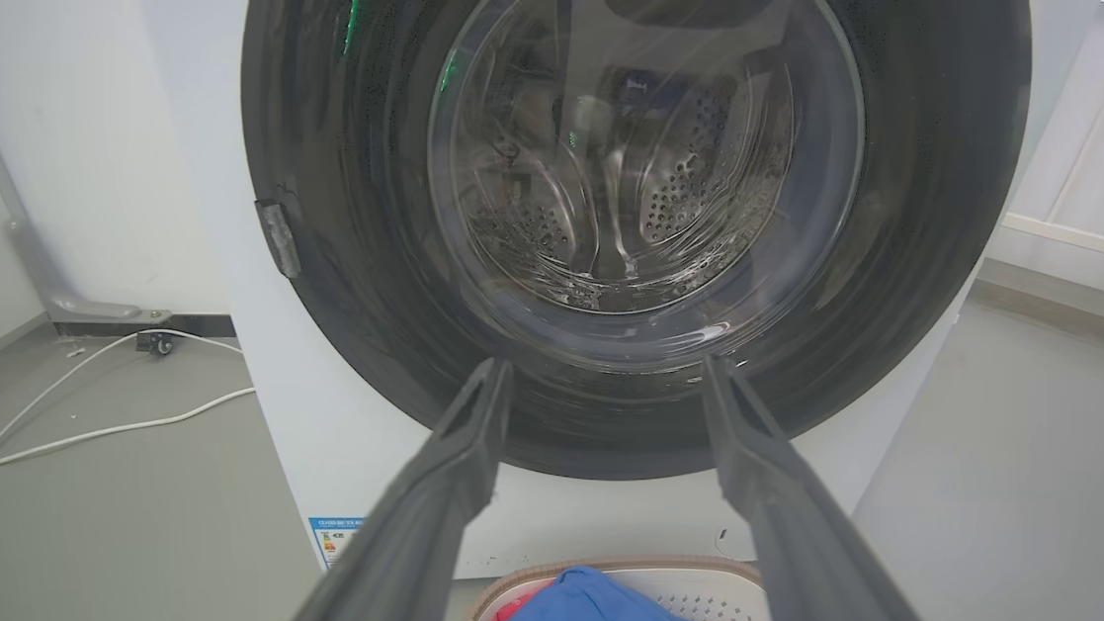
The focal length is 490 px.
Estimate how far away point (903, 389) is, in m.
0.480
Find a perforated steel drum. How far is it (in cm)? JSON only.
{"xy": [677, 197], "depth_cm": 39.8}
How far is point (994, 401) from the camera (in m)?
1.013
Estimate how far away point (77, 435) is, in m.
0.735
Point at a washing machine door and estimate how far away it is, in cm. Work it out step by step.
Location: (924, 197)
Edges: (265, 240), (987, 240)
Size in pixels = 987 - 265 = 722 px
Actual size ≈ 48.9 cm
Distance = focal length · actual size / size in pixels = 490 · 48.9 / 722 = 33.2 cm
